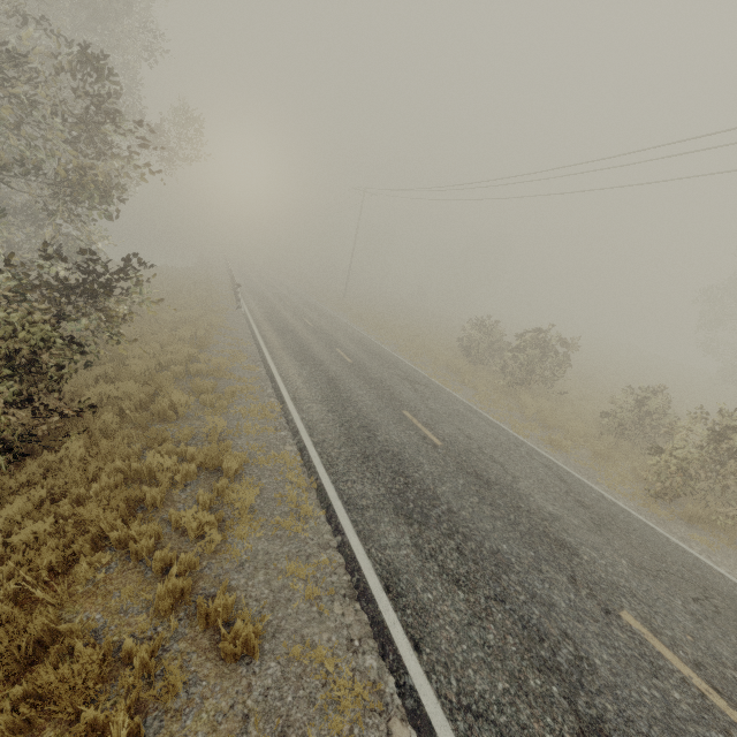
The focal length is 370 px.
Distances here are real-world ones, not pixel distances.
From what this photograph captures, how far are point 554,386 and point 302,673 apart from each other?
1918 centimetres

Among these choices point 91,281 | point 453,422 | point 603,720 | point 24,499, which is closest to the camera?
point 603,720

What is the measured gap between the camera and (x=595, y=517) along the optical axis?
27.2 ft

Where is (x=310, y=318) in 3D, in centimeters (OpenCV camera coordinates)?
(-402, -347, 2550)

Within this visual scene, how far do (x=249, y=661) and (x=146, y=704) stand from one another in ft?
3.37

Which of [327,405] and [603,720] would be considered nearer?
[603,720]

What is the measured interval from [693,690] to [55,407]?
12.6 meters

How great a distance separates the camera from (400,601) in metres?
5.28

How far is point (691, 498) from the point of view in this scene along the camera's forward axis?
10.8m

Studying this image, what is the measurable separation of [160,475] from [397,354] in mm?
15788

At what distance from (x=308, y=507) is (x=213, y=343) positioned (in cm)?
1145

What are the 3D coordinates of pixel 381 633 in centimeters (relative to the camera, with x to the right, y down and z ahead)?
(17, 349, 485)

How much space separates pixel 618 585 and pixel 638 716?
2.32 meters

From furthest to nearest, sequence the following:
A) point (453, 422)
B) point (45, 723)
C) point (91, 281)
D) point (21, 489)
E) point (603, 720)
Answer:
1. point (453, 422)
2. point (91, 281)
3. point (21, 489)
4. point (603, 720)
5. point (45, 723)

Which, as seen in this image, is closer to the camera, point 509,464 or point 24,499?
point 24,499

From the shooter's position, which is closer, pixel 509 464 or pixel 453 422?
pixel 509 464

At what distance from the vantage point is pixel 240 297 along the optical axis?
27422mm

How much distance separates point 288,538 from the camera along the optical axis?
20.5 ft

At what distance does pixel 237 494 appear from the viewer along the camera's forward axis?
21.1 feet

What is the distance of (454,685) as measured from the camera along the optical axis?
4.32m

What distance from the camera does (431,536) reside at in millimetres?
6641

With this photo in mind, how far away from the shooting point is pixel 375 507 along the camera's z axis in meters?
7.17

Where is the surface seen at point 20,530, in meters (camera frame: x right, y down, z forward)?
(-5.09, 2.36, 5.38)
